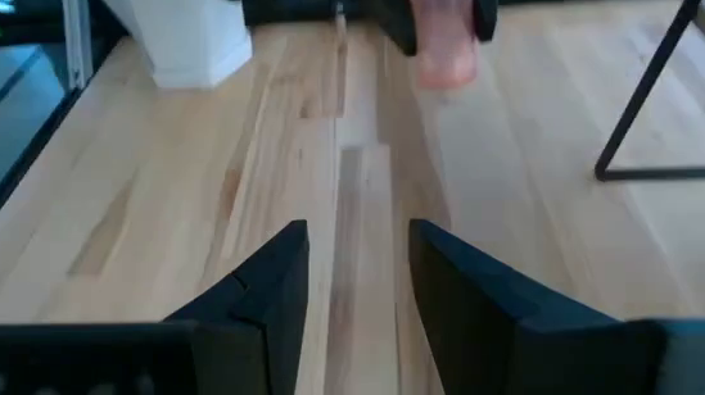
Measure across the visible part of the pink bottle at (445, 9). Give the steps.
Actual size ≈ 2.0 cm
Endpoints: (414, 11), (472, 9)
Apparent size = √((472 − 414)² + (11 − 9)²) = 58 px
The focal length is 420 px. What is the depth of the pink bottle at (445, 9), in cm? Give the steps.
Distance = focal length × actual size ÷ apparent size = 420 × 2.0 ÷ 58 = 14.5 cm
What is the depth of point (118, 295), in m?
0.310
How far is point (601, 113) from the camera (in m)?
0.370
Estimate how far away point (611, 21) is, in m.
0.457
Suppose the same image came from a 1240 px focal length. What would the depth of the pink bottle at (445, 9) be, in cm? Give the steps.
Distance = focal length × actual size ÷ apparent size = 1240 × 2.0 ÷ 58 = 42.8 cm
